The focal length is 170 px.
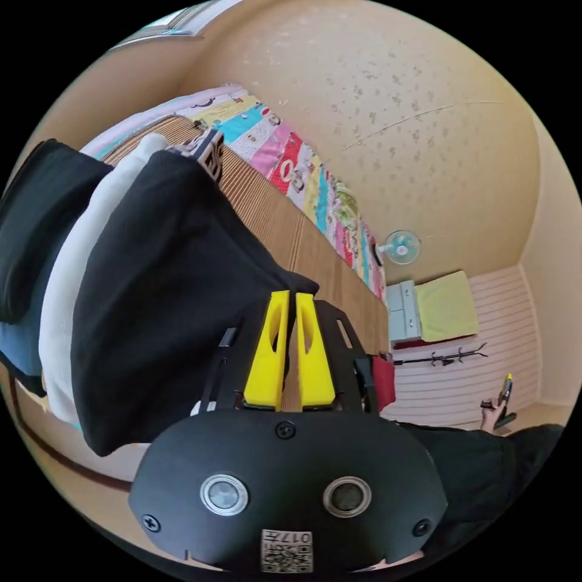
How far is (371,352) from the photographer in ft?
3.523

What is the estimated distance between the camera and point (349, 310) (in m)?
0.943
